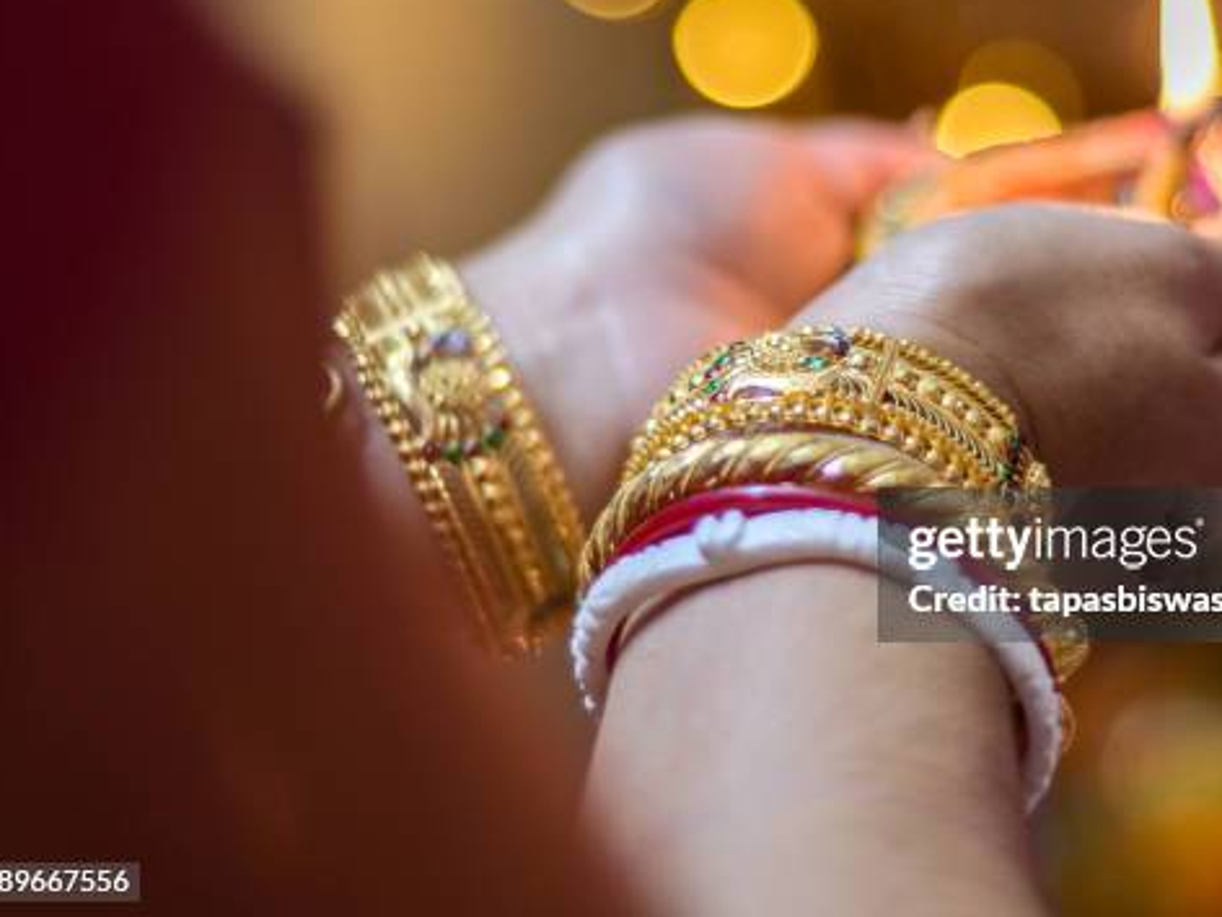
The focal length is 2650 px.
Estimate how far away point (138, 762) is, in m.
0.28
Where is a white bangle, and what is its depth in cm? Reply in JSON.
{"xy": [809, 547], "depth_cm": 36.4}
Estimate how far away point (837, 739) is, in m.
0.35
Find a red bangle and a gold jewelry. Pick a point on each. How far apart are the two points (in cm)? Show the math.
Red bangle: pixel (739, 503), depth ≈ 37.0 cm
Gold jewelry: pixel (827, 436), depth ≈ 37.9 cm
Difference across the image ≈ 1.6 cm
Depth difference = 37.9 - 37.0 = 0.9 cm
Distance = √(difference across the image² + depth difference²) = √(1.6² + 0.9²) = 1.8 cm
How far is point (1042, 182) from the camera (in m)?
0.54
